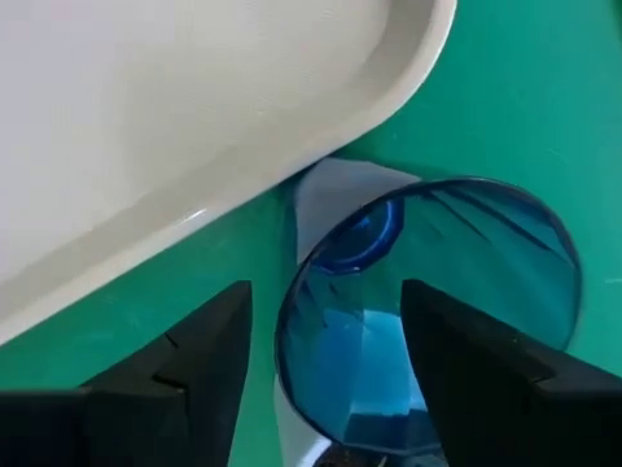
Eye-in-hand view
From the viewpoint of this photo, the spot at pixel (26,52) is 17 centimetres away.
Comparing the spot at pixel (143,331) with the spot at pixel (506,428), the nearer to the camera is the spot at pixel (506,428).
Ranking the spot at pixel (66,353) and the spot at pixel (83,73) by depth, the farther comes out as the spot at pixel (66,353).
The spot at pixel (122,25) is at a depth of 17 centimetres.
The distance from the camera to the spot at pixel (18,349) is 22 centimetres.
From the spot at pixel (66,353) to the spot at pixel (26,52) it is 15 centimetres.
